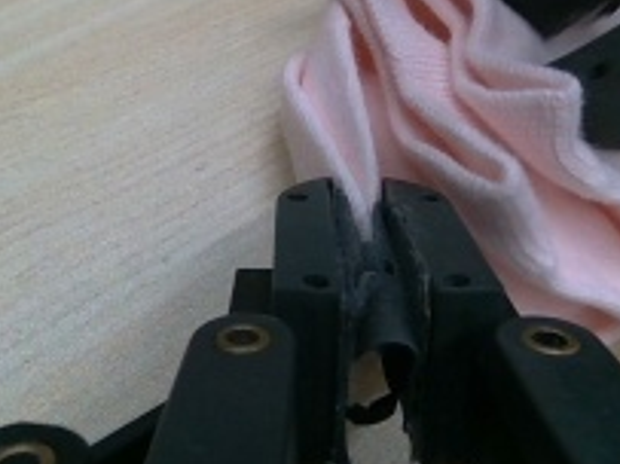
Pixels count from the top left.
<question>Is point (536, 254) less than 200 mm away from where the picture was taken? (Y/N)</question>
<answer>Y.</answer>
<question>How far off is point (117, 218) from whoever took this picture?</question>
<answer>114 mm.</answer>
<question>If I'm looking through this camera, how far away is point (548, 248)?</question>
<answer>96 mm.</answer>
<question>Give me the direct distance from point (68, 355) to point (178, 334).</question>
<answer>17 mm.</answer>
